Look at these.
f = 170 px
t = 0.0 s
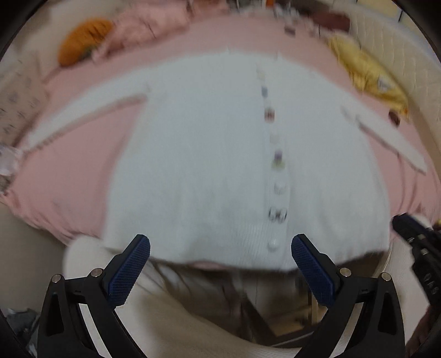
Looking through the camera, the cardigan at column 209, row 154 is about 0.253 m away.
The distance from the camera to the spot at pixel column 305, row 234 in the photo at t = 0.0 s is 0.216 m.
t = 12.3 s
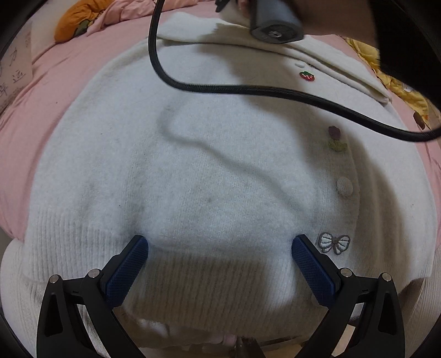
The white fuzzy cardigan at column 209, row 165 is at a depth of 0.117 m.
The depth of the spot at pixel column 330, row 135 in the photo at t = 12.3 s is 0.130 m.
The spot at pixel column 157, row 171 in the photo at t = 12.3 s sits 0.115 m from the camera.
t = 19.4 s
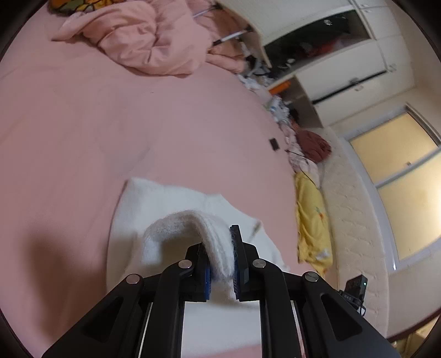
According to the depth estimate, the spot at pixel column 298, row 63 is 1.103 m from the camera.
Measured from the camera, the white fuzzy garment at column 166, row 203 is 0.244 m away.
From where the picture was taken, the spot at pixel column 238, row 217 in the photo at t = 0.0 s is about 0.221 m away.
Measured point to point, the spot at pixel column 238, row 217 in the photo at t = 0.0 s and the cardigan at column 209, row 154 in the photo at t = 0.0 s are 0.103 m apart.
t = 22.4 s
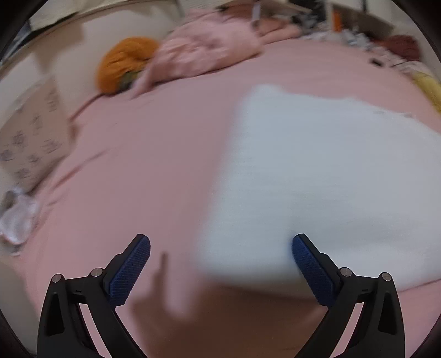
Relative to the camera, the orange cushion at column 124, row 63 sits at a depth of 0.441 m.
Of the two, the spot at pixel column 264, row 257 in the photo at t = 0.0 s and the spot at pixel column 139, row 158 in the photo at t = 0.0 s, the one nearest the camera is the spot at pixel column 264, row 257 in the photo at t = 0.0 s.
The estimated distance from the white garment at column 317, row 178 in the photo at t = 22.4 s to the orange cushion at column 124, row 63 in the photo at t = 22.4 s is 0.716 m.
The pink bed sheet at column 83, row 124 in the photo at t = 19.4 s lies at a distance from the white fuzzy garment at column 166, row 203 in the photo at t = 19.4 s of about 0.182 m.
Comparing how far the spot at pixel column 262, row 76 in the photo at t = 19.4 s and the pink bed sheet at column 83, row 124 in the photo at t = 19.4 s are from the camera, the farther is the spot at pixel column 262, row 76 in the photo at t = 19.4 s.
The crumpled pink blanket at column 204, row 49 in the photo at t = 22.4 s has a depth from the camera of 0.388 m.
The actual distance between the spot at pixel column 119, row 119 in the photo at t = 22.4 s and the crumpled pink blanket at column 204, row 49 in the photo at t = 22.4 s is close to 0.321 m.
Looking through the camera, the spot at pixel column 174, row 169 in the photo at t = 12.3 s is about 0.116 m away.
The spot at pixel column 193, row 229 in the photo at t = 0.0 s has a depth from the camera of 0.211 m.
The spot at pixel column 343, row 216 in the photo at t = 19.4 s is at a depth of 0.927 m.
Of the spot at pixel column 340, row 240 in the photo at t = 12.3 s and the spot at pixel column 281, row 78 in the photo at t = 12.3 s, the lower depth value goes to the spot at pixel column 340, row 240 in the photo at t = 12.3 s.
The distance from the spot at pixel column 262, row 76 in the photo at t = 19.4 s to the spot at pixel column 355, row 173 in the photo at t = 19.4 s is 1.094 m.
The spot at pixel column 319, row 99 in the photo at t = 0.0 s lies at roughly 0.335 m from the camera.
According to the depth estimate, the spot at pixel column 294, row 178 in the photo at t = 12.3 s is 0.113 m from the camera.
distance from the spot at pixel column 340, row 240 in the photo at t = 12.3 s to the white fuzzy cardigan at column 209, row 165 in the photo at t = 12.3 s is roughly 0.112 m
